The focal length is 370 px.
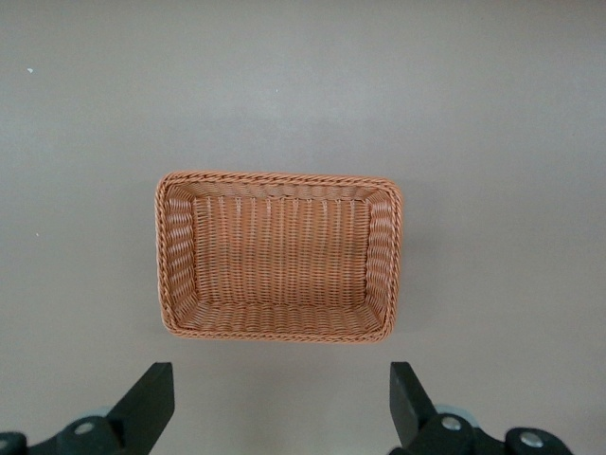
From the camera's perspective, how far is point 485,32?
524mm

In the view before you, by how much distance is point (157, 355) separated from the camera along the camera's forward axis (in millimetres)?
597

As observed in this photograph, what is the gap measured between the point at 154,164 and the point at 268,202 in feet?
0.587

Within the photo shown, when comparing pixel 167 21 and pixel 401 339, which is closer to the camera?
pixel 167 21

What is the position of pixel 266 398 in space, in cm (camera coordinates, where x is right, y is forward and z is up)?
(-6.6, 61.1, -27.9)

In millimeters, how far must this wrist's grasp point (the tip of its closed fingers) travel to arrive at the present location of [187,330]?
411

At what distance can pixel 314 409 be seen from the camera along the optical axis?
61.5 centimetres

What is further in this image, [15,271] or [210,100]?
[15,271]

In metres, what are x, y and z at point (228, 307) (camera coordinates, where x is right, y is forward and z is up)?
(-0.123, 0.582, -0.120)

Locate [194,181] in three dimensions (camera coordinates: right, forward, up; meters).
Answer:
(-0.152, 0.501, 0.068)

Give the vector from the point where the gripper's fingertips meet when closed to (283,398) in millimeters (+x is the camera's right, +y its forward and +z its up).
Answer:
(-27, 447, -217)

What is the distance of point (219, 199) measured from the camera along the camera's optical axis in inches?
22.06

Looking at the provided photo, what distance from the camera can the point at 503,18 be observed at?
52.1 centimetres

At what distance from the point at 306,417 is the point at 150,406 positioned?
55.3 centimetres

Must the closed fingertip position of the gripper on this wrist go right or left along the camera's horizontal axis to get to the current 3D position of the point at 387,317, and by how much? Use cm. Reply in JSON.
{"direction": "right", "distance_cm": 12.9}

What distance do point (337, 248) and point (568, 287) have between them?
37.9 centimetres

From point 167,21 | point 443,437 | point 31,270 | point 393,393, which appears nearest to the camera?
point 443,437

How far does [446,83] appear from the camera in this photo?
534 millimetres

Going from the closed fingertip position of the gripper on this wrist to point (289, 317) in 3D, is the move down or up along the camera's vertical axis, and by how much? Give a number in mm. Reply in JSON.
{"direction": "down", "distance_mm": 70}

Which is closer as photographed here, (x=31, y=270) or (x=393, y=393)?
(x=393, y=393)

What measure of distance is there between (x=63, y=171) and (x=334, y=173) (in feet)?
1.341

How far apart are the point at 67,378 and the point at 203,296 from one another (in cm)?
27.0

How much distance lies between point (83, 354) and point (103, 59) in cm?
46.2

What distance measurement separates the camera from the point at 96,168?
54.9cm

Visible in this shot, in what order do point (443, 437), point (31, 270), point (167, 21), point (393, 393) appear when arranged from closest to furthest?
1. point (443, 437)
2. point (393, 393)
3. point (167, 21)
4. point (31, 270)

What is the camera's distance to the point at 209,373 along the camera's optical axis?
60.3cm

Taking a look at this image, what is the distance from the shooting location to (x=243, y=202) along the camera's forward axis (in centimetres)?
56.1
